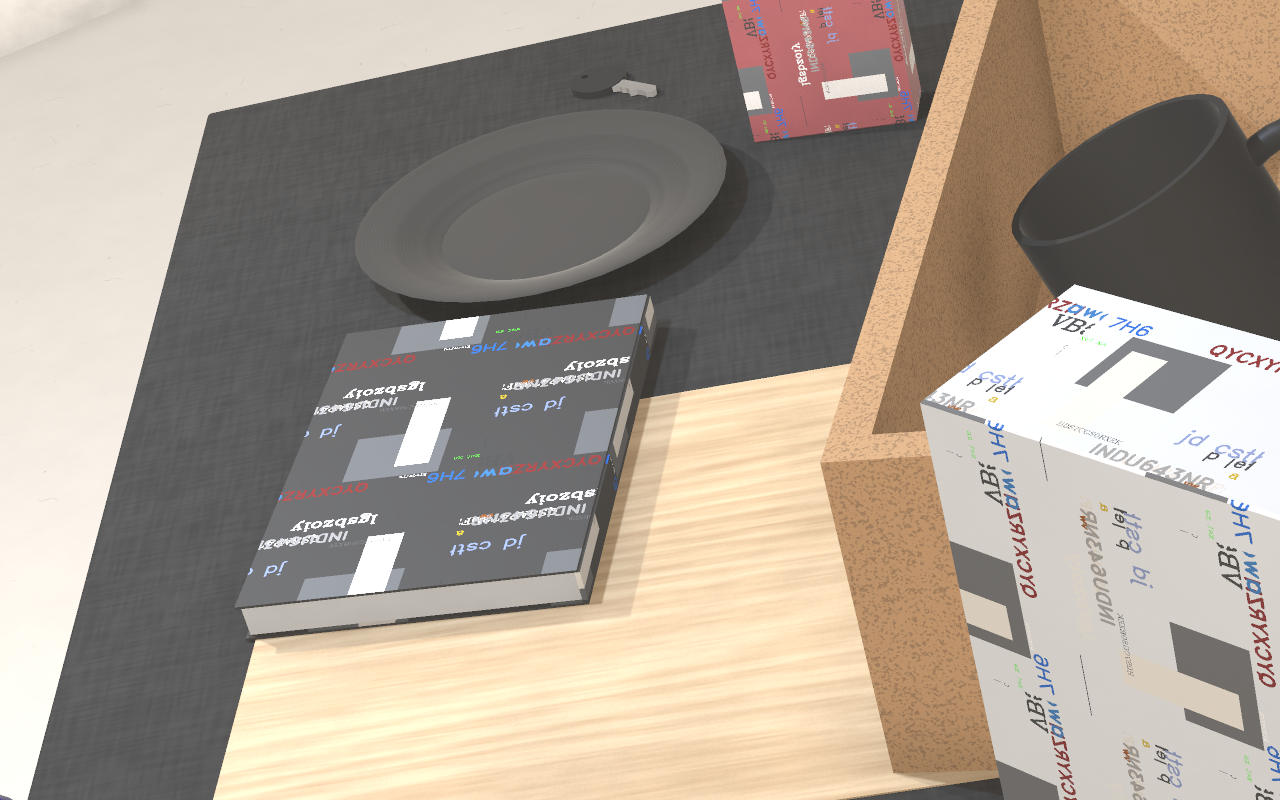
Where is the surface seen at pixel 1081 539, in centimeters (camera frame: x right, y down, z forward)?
(10.0, 3.2, 67.7)

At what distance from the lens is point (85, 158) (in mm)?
3220

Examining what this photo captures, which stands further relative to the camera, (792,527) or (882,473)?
(792,527)

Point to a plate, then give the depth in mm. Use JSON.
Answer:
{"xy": [540, 205], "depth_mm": 1331}

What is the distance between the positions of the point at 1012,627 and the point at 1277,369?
0.093m

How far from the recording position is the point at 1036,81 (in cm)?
119.5

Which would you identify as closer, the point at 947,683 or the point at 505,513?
the point at 947,683

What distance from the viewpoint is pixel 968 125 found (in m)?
1.060

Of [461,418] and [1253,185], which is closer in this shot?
[1253,185]

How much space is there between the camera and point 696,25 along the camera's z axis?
4.816 ft

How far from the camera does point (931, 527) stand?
0.888 metres

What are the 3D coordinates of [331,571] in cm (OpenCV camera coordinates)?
(-11.3, 6.3, 109.2)

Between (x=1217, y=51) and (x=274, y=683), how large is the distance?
0.460 m

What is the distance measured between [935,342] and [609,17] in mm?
2274

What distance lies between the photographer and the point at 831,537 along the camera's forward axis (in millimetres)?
1064

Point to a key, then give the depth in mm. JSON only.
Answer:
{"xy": [607, 84], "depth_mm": 1424}

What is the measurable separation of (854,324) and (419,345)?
0.180 metres

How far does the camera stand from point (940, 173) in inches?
40.18

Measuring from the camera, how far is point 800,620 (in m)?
1.026
